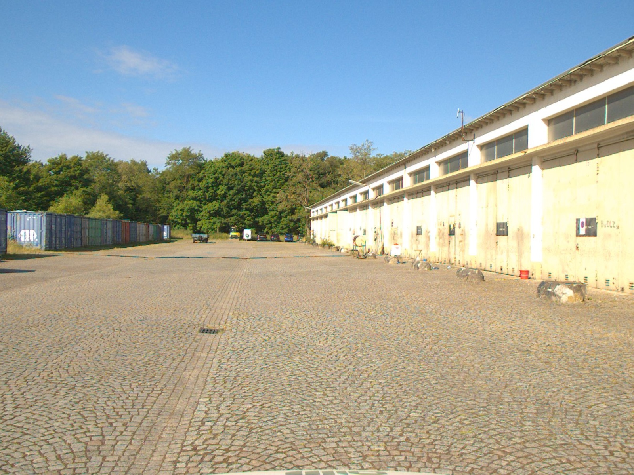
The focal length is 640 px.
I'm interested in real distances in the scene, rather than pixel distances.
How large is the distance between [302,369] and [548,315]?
19.4ft

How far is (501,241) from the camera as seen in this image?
23708 millimetres

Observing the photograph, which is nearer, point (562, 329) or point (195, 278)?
point (562, 329)

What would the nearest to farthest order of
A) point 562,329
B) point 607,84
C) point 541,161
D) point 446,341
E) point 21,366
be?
point 21,366 < point 446,341 < point 562,329 < point 607,84 < point 541,161

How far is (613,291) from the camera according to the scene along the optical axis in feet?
51.9

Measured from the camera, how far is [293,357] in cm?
812

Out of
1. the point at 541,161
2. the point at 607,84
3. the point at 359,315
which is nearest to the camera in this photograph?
the point at 359,315

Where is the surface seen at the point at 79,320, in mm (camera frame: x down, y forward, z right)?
(1359, 10896, -4084)

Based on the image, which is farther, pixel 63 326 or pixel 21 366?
pixel 63 326

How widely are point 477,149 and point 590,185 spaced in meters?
8.83

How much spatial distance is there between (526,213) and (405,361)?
49.7ft

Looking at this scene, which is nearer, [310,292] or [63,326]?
[63,326]

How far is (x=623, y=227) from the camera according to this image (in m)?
15.8

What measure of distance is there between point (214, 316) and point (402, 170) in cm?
2815

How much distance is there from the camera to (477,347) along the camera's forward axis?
8567mm

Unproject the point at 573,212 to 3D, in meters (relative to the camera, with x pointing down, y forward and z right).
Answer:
(-0.67, 18.29, 7.26)

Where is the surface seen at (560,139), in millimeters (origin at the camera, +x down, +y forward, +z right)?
(-2845, 19561, 7391)

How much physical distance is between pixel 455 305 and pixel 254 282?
323 inches

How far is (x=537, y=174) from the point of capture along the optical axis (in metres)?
20.4

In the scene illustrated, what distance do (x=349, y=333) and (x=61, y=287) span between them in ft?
35.1

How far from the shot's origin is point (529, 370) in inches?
279

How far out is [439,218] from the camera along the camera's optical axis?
103ft

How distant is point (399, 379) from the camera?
6.71 metres
